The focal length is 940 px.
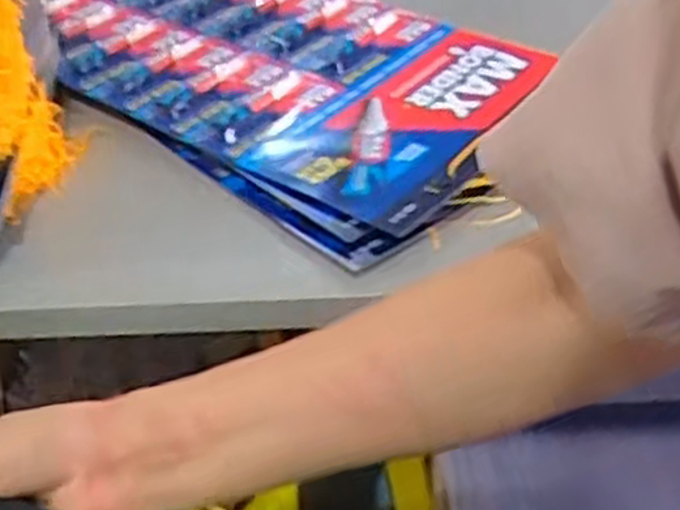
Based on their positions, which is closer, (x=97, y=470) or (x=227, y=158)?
(x=97, y=470)

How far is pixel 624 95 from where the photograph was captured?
322mm

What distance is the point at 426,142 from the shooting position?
0.613 meters

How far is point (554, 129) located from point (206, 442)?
0.659ft

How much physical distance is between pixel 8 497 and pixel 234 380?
11.5cm

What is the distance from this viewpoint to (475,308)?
40.8 centimetres

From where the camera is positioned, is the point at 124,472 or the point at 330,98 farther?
the point at 330,98

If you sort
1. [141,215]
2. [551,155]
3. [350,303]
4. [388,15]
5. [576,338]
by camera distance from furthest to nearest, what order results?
1. [388,15]
2. [141,215]
3. [350,303]
4. [576,338]
5. [551,155]

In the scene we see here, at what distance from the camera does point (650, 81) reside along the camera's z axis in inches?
12.44

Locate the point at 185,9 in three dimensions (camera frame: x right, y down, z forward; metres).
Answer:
(-0.132, -0.211, 0.796)

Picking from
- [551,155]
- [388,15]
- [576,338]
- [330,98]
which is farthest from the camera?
[388,15]

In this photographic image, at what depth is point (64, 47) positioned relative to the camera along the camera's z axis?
74.1cm

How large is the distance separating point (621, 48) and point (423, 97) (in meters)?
0.344

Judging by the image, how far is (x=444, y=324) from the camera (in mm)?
410

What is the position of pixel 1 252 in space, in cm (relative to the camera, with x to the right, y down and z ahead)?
(-20.7, -0.1, 56.7)

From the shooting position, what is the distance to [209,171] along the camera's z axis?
2.040 feet

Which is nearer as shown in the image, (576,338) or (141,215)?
(576,338)

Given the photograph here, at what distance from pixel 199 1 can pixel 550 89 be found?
518 mm

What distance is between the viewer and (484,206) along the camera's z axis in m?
0.574

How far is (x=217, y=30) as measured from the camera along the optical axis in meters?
0.757

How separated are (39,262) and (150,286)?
0.078m

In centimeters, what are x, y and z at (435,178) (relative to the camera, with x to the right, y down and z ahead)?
(5.8, -4.7, 58.0)

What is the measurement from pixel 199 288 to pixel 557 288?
22.1cm
